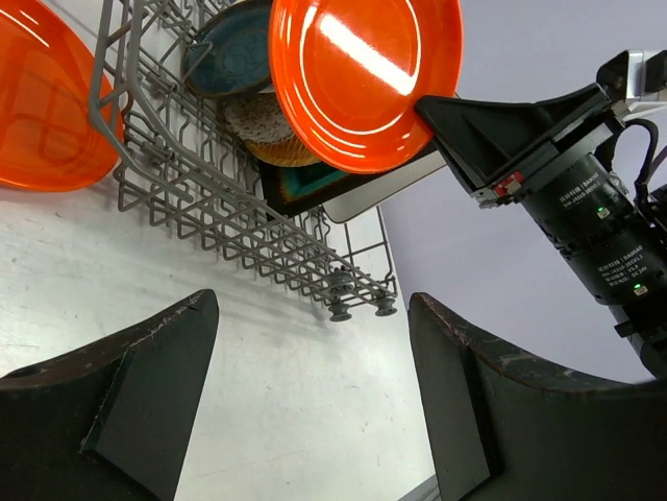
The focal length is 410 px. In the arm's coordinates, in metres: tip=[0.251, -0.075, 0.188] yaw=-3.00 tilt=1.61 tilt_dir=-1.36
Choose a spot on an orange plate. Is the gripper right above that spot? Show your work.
Orange plate: at (355, 62)
Going straight down, the gripper lands at: (24, 400)
Gap right in the picture ≈ 0.001 m
Gap up in the picture ≈ 0.189 m
Picture right, in the arm's axes = (cos(yaw), sin(yaw)) = (cos(-3.00), sin(-3.00)) = (-0.990, -0.141)
Picture up, in the arm's axes = (-sin(yaw), cos(yaw)) = (0.141, -0.990)
Move = gap right × picture right + gap up × picture up = 0.001 × (-0.990, -0.141) + 0.189 × (0.141, -0.990) = (0.026, -0.187) m
New position = tip + move = (0.251, -0.075) + (0.026, -0.187) = (0.277, -0.262) m
Distance to move = √(0.026² + (-0.187)²) = 0.189 m
Lined up (within 0.02 m)? 0.189 ≥ 0.02, so no
